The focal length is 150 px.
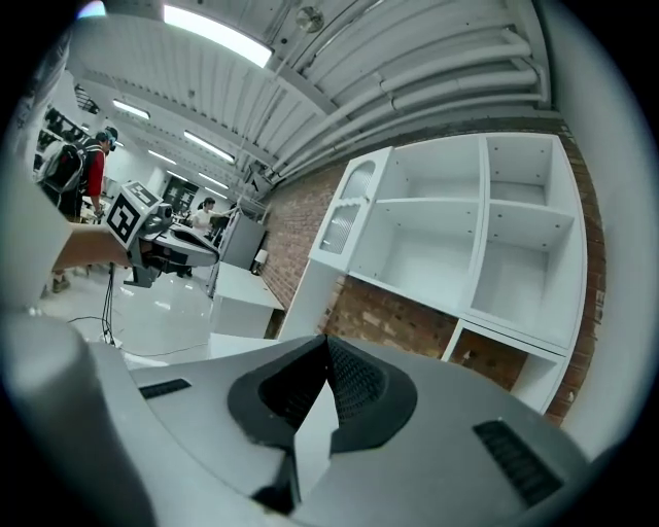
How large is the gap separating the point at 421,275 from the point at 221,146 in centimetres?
449.5

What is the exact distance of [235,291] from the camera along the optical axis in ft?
4.16

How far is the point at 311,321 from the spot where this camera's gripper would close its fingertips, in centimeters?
89.9

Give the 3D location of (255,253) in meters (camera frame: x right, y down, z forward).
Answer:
(-1.263, -0.093, 2.638)

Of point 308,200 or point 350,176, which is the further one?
point 308,200

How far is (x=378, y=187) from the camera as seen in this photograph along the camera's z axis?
0.63 meters

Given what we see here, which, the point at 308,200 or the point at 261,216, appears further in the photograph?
the point at 261,216

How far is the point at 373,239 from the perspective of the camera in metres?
0.67

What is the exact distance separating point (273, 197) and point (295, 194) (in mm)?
1368

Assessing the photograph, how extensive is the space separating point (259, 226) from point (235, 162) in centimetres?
177.8

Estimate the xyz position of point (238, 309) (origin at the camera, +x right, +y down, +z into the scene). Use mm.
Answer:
(-741, 425, 1172)

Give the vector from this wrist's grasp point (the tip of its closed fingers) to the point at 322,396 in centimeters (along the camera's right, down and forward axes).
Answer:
(-0.8, 51.6, 40.8)

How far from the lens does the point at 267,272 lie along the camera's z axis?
6.919 feet

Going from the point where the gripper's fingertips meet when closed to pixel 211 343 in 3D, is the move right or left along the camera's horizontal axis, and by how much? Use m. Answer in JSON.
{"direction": "left", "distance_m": 0.501}

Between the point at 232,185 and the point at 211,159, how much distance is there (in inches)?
58.25

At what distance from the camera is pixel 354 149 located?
1.53m

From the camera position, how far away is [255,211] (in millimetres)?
3510

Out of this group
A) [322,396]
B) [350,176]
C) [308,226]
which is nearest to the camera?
[322,396]

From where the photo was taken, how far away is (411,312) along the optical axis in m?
0.66

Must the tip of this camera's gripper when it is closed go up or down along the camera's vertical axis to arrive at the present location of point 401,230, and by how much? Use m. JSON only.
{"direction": "up", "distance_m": 0.202}

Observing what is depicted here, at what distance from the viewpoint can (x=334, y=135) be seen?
1366mm

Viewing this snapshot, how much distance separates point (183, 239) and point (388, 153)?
844mm

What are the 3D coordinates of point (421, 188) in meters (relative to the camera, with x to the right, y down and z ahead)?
(0.525, -0.387, 0.736)

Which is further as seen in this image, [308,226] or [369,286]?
[308,226]

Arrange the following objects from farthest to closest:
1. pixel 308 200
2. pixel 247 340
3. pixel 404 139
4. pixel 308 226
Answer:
pixel 308 200
pixel 308 226
pixel 404 139
pixel 247 340

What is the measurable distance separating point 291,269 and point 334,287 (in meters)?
0.77

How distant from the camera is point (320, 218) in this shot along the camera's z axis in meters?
1.52
